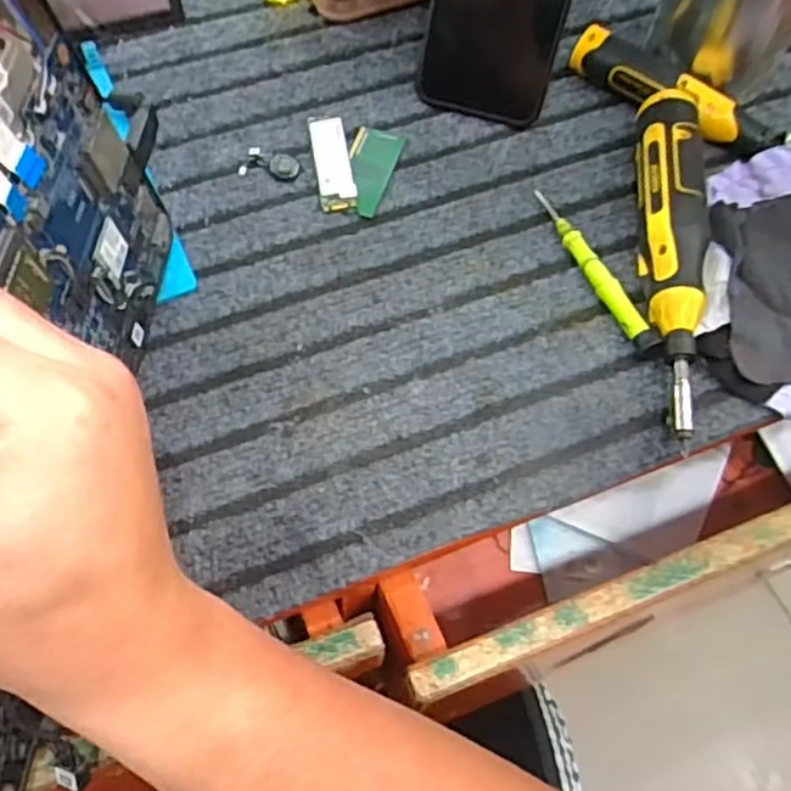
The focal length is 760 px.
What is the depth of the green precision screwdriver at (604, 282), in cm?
42.8
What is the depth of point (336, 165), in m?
0.465
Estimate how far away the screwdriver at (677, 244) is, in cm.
41.6
